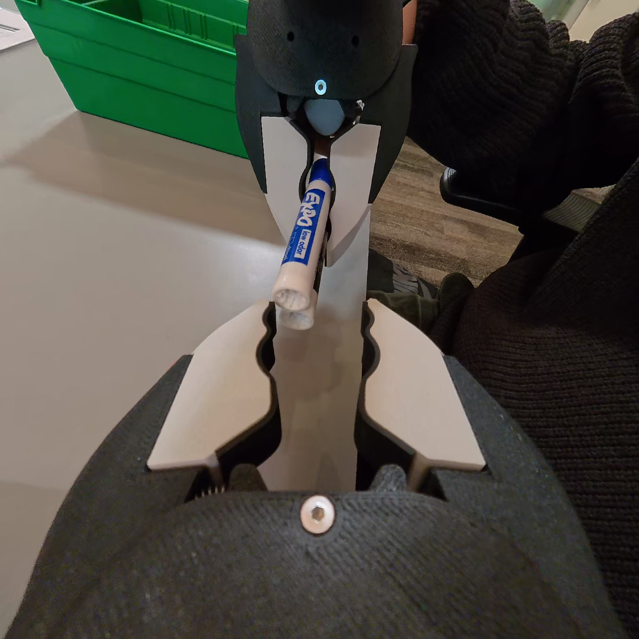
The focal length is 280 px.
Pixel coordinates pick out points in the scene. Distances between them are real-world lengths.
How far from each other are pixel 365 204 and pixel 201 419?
0.15m

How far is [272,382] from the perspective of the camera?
0.08m

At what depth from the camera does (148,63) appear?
0.29 metres

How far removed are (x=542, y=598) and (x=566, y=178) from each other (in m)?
0.35

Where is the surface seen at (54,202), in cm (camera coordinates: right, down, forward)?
(-24.2, -10.6, 26.2)

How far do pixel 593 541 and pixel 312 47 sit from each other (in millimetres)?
285

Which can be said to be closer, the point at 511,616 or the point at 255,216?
the point at 511,616

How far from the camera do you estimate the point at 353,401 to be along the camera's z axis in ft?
0.68

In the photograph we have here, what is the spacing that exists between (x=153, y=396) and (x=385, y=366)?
0.221 feet

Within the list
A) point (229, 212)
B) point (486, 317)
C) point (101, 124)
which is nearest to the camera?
point (486, 317)

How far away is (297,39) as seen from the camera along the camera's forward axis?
0.444ft

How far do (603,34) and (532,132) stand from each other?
0.08 m

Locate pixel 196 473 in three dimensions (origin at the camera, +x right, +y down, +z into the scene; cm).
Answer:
(-2.6, 3.3, 6.0)

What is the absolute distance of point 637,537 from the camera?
136 millimetres

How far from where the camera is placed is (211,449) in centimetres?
6.4

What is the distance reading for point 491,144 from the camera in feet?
0.84

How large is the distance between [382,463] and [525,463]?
32 mm

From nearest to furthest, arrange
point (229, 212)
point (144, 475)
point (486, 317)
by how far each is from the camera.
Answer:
1. point (144, 475)
2. point (486, 317)
3. point (229, 212)

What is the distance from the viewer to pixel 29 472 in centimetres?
15.2

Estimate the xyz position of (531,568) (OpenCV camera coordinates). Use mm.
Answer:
(33, 39, 43)

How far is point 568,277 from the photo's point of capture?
214 mm

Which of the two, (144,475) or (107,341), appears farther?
(107,341)
